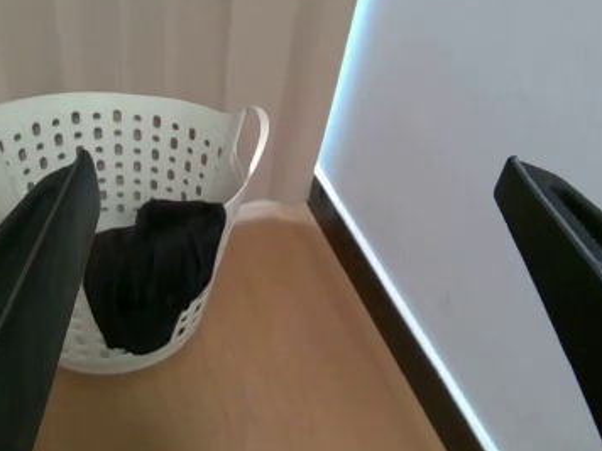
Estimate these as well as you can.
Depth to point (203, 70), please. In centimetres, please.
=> 92.1 cm
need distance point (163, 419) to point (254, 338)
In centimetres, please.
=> 21.1 cm
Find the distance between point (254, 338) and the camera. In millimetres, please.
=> 969 mm
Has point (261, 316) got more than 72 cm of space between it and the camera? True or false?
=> true
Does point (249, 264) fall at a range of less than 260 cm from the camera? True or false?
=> true
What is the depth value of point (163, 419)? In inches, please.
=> 32.7 in
